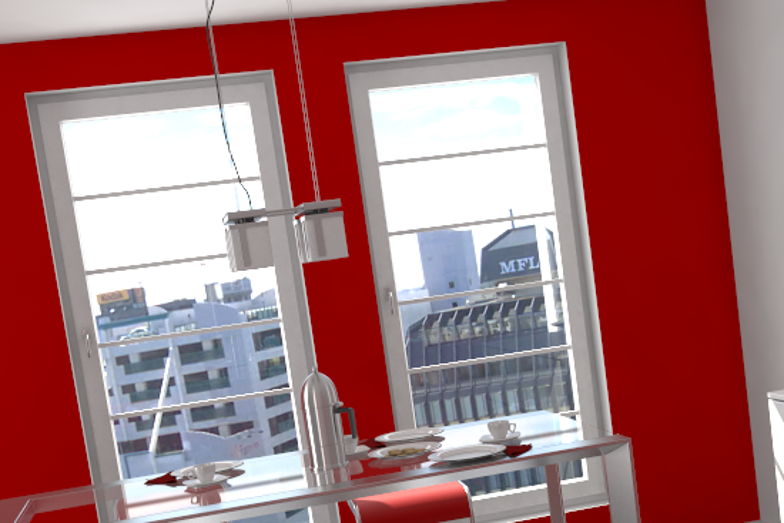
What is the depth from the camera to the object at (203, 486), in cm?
354.0
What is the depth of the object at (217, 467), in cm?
374.8
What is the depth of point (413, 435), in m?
3.89
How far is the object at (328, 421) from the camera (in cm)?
354.8
